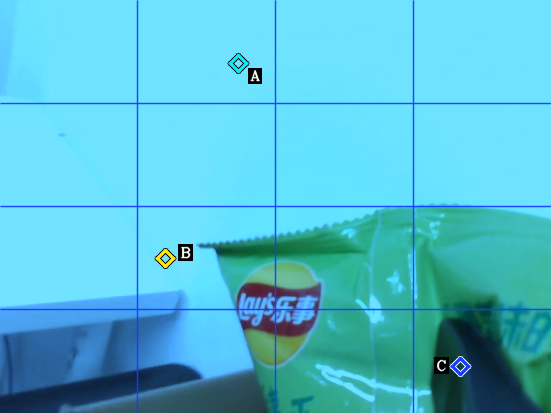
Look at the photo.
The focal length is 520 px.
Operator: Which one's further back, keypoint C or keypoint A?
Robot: The more distant is keypoint A.
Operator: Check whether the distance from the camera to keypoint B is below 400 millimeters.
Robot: no
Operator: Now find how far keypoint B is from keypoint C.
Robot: Around 595 millimeters, point to point.
